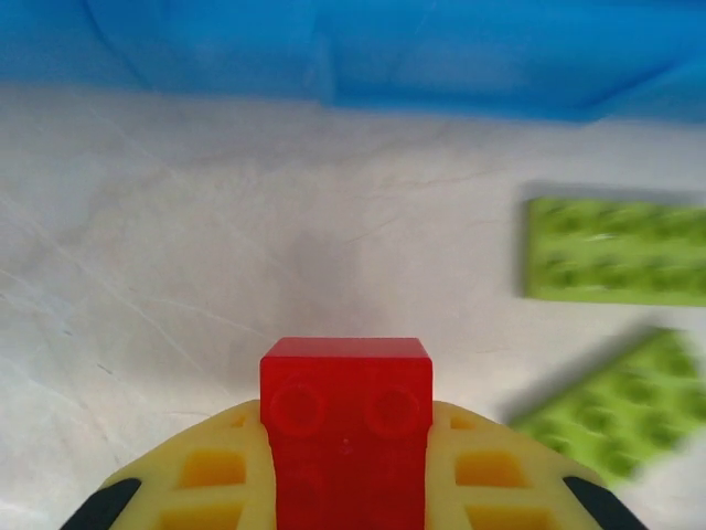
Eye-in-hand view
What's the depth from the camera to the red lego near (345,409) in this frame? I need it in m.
Approx. 0.073 m.
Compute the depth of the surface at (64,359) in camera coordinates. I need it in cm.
Approx. 12.9 cm.
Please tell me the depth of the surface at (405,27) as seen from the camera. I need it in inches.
Approx. 3.2 in.
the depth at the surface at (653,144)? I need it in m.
Approx. 0.143 m.
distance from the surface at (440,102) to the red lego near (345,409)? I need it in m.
Approx. 0.081 m.
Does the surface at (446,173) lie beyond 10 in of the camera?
No.
